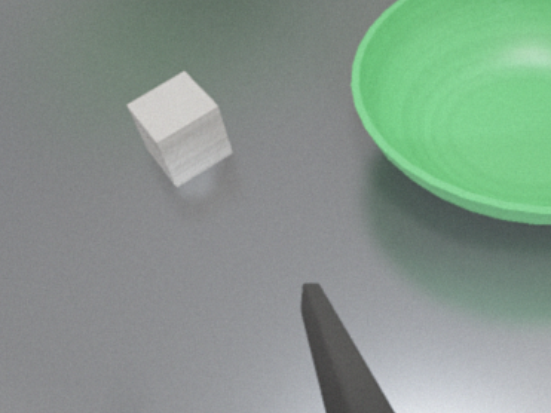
1. Relative to the gripper's current aim, how far over and up or down is the bowl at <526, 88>?
161 millimetres to the right and 8 millimetres up, roughly.
2. Ignoring left-right and up-down, how far ahead of the fingers along the approach axis is the bowl?
I'd say 161 millimetres.
3. What's the fingertip-to-target distance if the target is the cube?
154 millimetres away.
4. How far must the end effector move forward until its tips are level with point <91, 406>?
Looks like 77 millimetres.
5. For alignment with point <91, 406>, would you move the gripper left or right?
Left!
